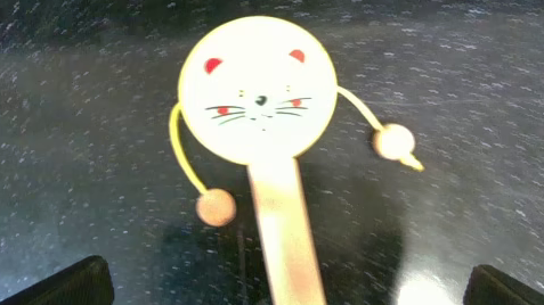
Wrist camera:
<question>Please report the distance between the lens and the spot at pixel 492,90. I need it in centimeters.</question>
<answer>The depth is 13.1 cm.</answer>
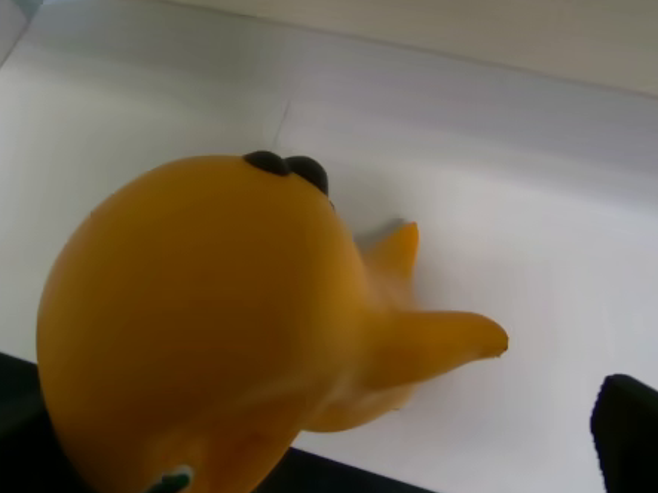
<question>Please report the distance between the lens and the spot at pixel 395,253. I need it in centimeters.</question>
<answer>The depth is 20.1 cm.</answer>
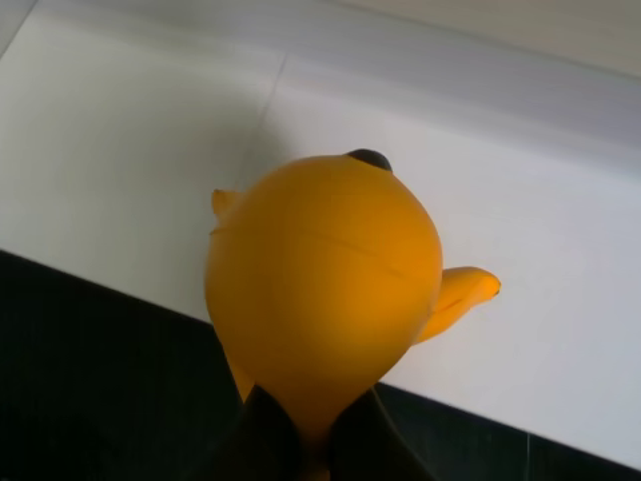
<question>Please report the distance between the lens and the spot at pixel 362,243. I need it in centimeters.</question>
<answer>The depth is 8.1 cm.</answer>
